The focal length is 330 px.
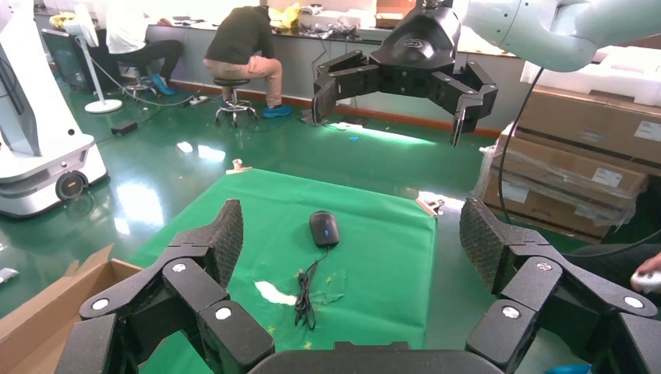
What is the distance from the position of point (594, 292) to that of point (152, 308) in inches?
4.81

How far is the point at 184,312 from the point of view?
0.10 meters

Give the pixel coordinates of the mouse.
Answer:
[324,227]

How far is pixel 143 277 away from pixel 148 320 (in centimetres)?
1.3

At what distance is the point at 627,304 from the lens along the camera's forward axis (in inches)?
3.49

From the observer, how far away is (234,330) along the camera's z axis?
8.0 centimetres

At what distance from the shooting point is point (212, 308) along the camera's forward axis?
8.7cm

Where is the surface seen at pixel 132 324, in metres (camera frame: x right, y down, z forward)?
(-0.053, 0.038, 0.093)

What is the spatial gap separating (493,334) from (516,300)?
0.052ft

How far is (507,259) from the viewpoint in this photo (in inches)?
4.69

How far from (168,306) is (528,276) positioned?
10.5cm

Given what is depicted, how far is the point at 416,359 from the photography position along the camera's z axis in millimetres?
71

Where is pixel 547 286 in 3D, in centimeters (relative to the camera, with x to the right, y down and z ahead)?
(6.1, 2.7, 9.3)

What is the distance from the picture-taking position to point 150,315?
97mm

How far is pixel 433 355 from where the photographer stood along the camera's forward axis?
72mm
